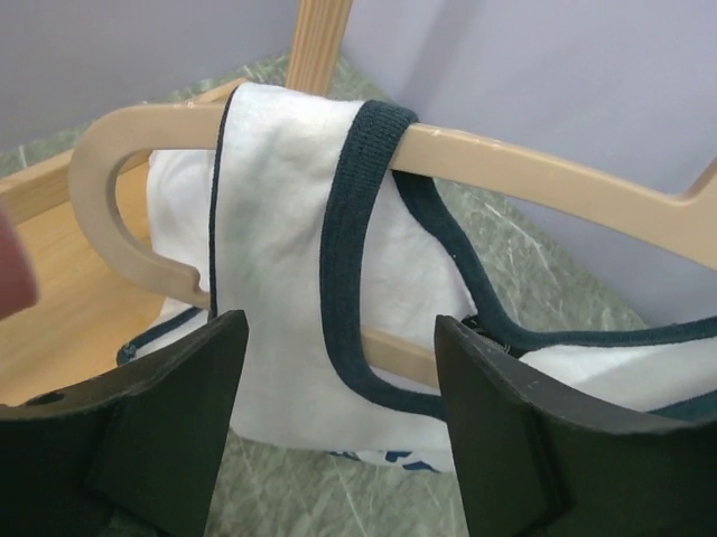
Which is further into the scene, pixel [387, 519] or pixel [145, 369]? It would be pixel [387, 519].
Less than 90 cm from the camera: is that where pixel [160, 22] is? yes
Can you measure pixel [160, 22] to pixel [113, 321]? I need it in cm. It's about 35.2 cm.
How much greater is the camera distance to pixel [580, 225] than to pixel [469, 137]? I need it in cm. 50.4 cm, approximately.
Could you check which is nearer to the camera, pixel [272, 27] or pixel [113, 321]? pixel [113, 321]
